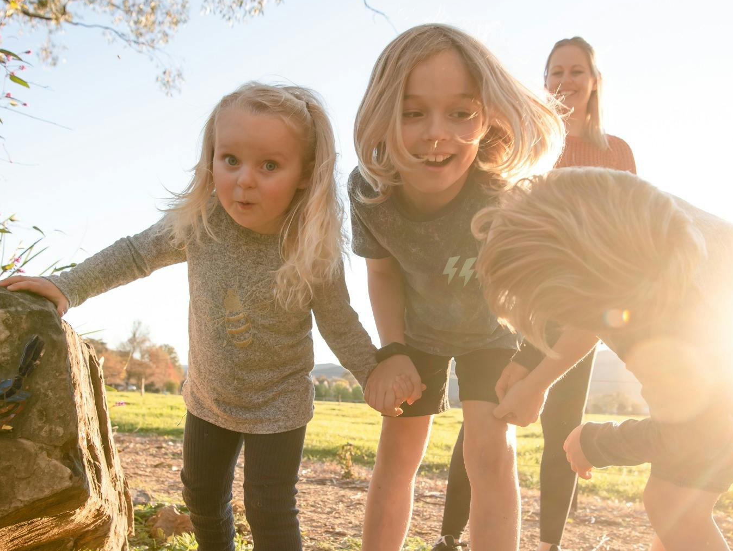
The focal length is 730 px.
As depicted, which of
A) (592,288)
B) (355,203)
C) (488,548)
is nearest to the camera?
(592,288)

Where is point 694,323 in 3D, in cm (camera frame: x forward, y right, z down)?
(204, 92, 13)

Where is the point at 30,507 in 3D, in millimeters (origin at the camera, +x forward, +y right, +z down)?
(2075, -958, 662)

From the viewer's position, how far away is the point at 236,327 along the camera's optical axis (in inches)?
102

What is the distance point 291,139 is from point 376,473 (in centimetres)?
128

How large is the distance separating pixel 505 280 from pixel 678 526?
0.87 metres

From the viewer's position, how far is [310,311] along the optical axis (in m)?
2.67

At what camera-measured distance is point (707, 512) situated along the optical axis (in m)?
2.06

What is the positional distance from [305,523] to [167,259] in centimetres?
218

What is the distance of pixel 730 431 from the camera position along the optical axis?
2068mm

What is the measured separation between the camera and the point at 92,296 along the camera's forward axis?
8.20 feet

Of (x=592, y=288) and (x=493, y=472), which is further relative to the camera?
(x=493, y=472)

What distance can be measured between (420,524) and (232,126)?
307 cm

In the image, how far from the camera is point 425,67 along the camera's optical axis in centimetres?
256

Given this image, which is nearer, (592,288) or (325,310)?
(592,288)

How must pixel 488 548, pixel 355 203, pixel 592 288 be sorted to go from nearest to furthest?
1. pixel 592 288
2. pixel 488 548
3. pixel 355 203

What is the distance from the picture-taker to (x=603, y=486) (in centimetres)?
699

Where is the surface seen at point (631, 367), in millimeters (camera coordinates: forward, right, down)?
(2171, 794, 274)

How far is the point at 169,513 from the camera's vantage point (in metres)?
3.60

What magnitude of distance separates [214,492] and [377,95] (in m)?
1.57

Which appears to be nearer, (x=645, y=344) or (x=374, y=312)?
(x=645, y=344)

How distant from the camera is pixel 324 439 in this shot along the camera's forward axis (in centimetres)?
871

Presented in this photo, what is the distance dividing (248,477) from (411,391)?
648mm
